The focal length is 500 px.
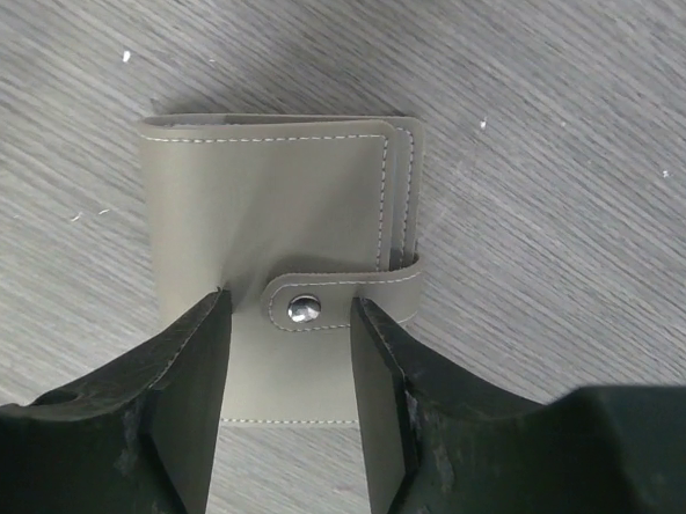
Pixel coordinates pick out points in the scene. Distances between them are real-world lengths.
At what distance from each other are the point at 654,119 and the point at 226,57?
0.401 feet

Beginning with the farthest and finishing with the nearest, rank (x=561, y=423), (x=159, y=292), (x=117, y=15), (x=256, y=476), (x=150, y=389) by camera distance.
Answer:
(x=256, y=476) > (x=159, y=292) > (x=117, y=15) > (x=150, y=389) > (x=561, y=423)

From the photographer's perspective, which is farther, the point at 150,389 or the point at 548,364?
the point at 548,364

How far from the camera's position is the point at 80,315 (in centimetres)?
17.3

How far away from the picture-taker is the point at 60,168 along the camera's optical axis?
15.0 cm

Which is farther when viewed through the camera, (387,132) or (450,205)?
(450,205)

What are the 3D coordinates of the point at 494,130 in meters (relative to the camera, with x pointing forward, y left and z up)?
(0.149, -0.043, 0.037)

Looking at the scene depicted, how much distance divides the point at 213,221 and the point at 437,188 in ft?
0.224

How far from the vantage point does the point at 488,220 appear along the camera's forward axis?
161 millimetres

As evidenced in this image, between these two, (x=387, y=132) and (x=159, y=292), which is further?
(x=159, y=292)

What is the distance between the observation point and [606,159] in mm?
154

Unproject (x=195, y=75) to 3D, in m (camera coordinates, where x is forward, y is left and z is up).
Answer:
(0.140, 0.043, 0.052)

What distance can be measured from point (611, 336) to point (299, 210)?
0.118 meters

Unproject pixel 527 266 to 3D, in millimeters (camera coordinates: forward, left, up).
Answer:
(168, -59, -3)

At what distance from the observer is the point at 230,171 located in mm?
132

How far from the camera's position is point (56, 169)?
0.150 metres

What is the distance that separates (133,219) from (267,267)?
50mm

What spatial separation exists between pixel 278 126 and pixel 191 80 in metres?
0.034

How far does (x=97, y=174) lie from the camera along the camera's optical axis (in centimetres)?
15.2

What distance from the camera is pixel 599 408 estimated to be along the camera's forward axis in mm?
35

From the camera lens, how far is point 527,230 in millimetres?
163

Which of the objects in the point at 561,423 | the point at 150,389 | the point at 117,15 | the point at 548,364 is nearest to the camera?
the point at 561,423

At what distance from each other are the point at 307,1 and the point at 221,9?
0.024 m
